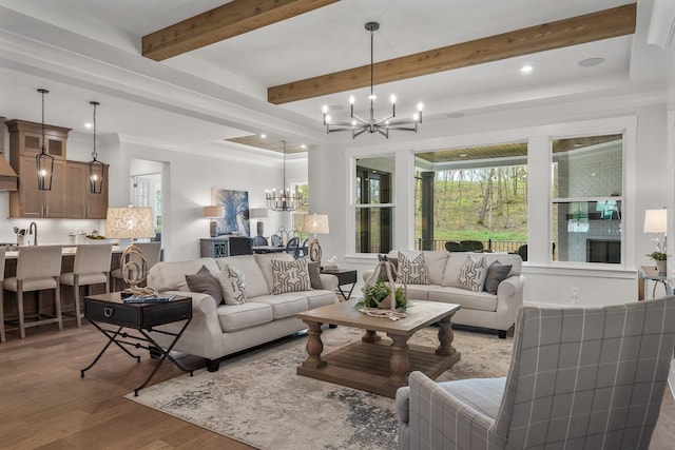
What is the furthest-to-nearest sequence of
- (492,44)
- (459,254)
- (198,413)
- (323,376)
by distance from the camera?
(459,254) → (492,44) → (323,376) → (198,413)

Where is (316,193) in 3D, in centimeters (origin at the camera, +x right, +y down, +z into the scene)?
(-36, -56, 765)

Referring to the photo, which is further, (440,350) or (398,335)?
(440,350)

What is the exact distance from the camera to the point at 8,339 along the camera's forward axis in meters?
4.69

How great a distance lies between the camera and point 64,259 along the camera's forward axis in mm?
5730

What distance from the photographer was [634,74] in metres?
4.62

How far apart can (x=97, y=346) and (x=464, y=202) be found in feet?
25.0

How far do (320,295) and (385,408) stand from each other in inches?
81.1

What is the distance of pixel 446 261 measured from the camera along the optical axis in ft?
18.3

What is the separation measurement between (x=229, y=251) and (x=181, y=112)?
13.1ft

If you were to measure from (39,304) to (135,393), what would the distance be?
3357 millimetres

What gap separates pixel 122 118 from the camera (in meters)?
6.85

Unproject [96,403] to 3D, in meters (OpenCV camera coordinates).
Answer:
(-1.67, 1.23, 3.00)

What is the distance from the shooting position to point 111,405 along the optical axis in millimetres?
2959

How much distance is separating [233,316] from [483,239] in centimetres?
721

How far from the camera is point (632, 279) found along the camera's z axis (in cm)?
534

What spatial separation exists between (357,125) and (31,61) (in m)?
2.96

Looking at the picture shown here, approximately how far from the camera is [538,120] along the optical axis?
5891 millimetres

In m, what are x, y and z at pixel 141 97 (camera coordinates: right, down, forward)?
(-2.11, -1.38, 4.67)

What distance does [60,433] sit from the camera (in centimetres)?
256

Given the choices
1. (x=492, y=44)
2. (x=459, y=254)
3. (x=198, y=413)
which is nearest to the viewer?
(x=198, y=413)

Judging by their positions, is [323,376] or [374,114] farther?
[374,114]

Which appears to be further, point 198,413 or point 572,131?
point 572,131
